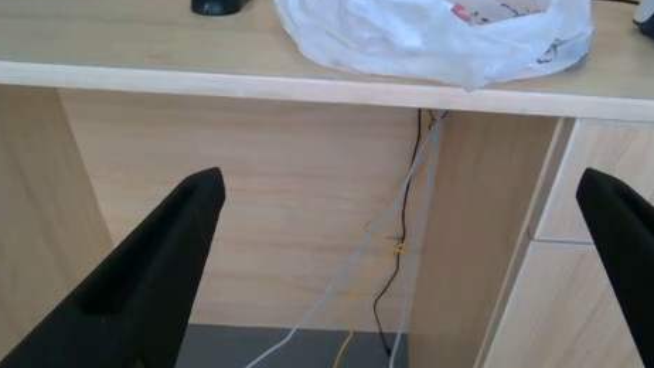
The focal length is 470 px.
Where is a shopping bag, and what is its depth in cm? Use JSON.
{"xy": [442, 2], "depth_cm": 26.6}
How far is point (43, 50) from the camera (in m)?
0.372
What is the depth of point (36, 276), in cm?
88.2
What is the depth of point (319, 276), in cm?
117.9
